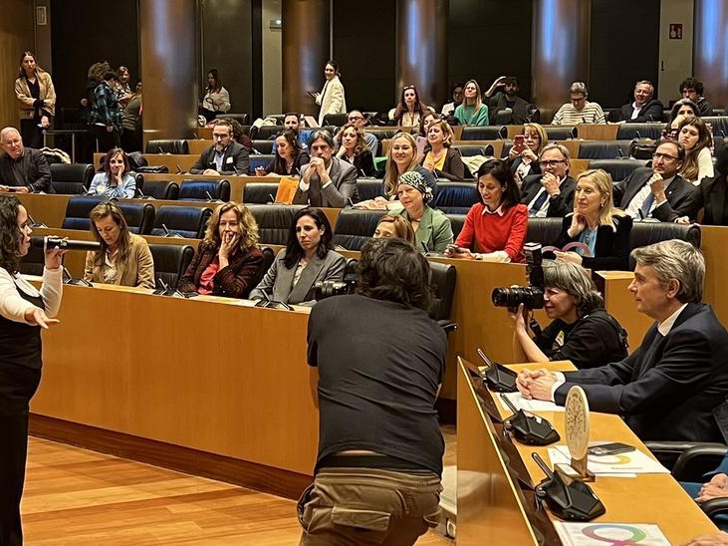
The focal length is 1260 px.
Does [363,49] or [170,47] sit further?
[363,49]

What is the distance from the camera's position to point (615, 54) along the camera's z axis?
19.9 metres

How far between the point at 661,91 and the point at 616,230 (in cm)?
1453

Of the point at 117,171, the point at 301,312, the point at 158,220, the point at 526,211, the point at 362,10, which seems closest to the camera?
the point at 301,312

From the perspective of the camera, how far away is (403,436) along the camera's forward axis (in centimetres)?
307

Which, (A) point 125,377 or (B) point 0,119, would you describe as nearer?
(A) point 125,377

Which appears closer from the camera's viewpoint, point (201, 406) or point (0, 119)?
point (201, 406)

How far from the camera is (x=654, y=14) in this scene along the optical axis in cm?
1960

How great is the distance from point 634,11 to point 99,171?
12.0 metres

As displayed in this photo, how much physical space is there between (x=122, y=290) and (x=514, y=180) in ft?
6.66

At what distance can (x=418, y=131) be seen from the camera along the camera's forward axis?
36.9 ft

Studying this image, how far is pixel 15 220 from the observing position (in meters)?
3.59

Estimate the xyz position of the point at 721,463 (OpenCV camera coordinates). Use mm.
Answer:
(911, 487, 3265)

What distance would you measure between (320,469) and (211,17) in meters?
17.2

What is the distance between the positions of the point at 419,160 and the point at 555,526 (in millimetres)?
6215

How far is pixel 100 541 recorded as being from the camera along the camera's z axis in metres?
4.48

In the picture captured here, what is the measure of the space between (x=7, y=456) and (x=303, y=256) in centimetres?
224

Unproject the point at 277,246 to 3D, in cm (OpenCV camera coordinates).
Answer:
(-44, -13, 640)

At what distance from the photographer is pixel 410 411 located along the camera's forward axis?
309cm

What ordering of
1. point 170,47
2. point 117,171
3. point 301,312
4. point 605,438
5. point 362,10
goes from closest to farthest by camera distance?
point 605,438 < point 301,312 < point 117,171 < point 170,47 < point 362,10

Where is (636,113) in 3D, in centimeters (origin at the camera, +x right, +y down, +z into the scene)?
(285, -167, 1333)

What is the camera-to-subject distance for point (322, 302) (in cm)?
330

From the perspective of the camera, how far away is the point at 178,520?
4.72 metres
